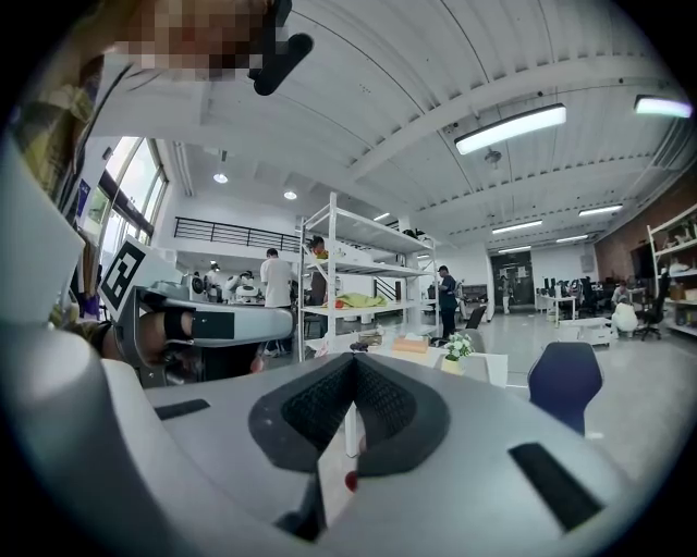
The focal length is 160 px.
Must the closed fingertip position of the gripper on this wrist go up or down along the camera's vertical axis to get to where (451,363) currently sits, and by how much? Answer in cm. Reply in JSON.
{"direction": "down", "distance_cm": 34.6}

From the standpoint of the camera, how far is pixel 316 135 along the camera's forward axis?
1624 millimetres

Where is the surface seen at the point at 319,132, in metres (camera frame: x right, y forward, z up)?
(-0.366, 1.577, 1.680)

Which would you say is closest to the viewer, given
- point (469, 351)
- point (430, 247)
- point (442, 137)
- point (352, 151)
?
point (469, 351)

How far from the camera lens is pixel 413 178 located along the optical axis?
2.407 metres

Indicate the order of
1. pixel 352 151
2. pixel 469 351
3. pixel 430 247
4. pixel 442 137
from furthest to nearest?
pixel 430 247 > pixel 352 151 > pixel 442 137 > pixel 469 351

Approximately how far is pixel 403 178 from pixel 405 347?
8.351 feet

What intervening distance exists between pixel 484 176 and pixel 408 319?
281.2cm

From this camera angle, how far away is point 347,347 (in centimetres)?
148.0

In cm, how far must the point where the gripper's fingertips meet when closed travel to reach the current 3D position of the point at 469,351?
79.6

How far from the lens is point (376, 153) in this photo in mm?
1780

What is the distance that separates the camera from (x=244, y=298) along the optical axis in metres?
2.237

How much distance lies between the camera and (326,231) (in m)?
1.853

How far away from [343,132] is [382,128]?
0.459m

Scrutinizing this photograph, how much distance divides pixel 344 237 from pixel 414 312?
5.973 ft

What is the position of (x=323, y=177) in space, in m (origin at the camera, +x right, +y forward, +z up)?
(-0.372, 2.102, 1.349)

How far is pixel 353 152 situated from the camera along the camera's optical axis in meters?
1.927

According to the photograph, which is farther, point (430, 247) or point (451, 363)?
point (430, 247)

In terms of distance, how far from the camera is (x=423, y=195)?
285.9 centimetres

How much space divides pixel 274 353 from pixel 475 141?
3.618 metres

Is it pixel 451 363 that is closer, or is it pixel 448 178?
pixel 451 363

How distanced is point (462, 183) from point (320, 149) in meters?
2.385

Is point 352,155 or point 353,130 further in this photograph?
point 352,155

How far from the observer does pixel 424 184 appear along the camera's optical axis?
252.2 cm

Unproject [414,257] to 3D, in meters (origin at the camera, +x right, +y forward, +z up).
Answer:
(1.206, 2.991, 0.317)

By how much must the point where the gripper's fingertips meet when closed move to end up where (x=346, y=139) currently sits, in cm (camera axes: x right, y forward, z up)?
(-4.0, 160.3, 171.8)
